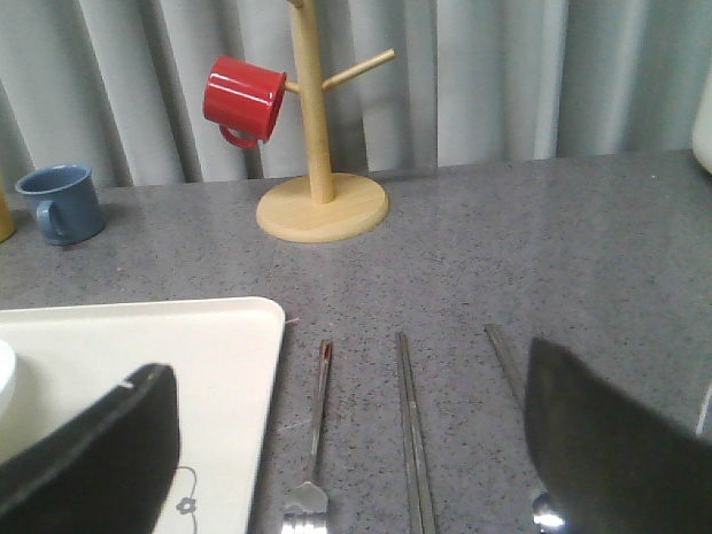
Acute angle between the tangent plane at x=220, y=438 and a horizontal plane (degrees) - 0 degrees
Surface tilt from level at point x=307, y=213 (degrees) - 0 degrees
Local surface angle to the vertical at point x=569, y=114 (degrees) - 1 degree
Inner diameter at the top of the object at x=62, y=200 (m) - 0.063 metres
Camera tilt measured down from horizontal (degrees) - 34 degrees
